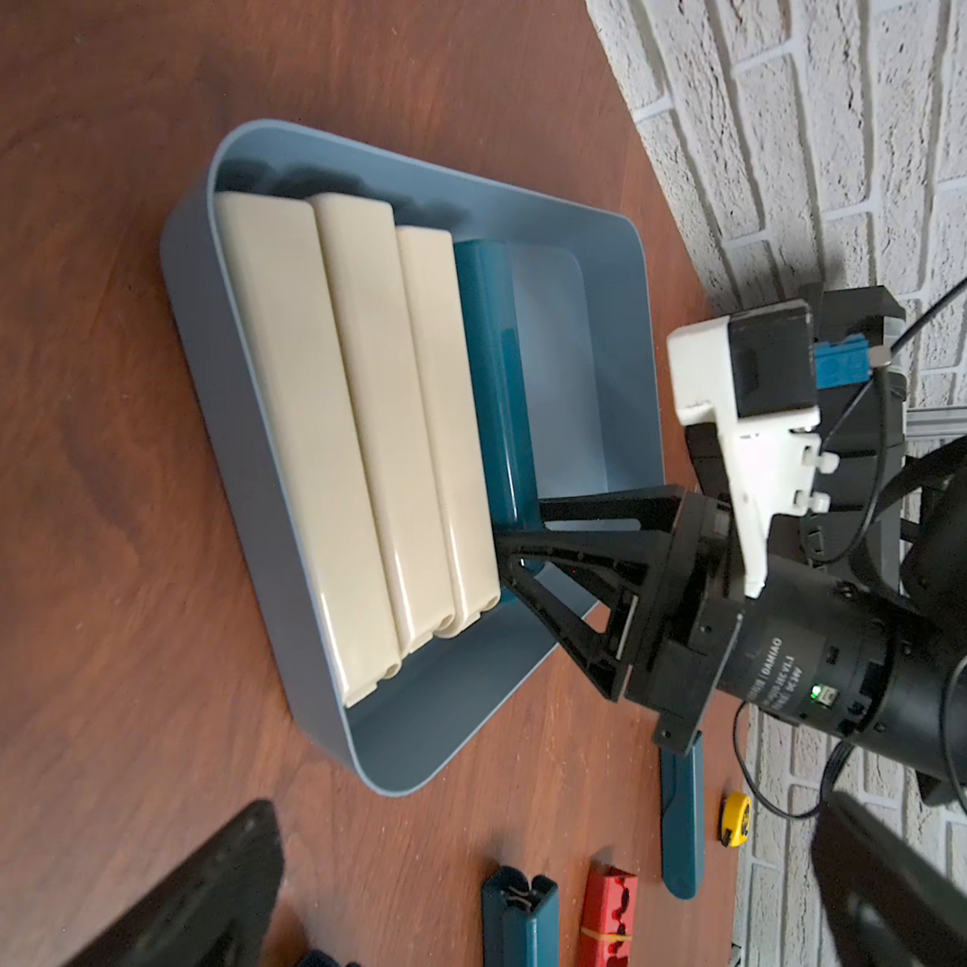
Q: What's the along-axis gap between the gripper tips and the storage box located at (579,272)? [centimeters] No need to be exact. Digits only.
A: 32
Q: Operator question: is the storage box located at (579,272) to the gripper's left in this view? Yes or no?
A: No.
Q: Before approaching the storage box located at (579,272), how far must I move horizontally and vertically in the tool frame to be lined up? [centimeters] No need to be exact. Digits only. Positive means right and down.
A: [2, -5]
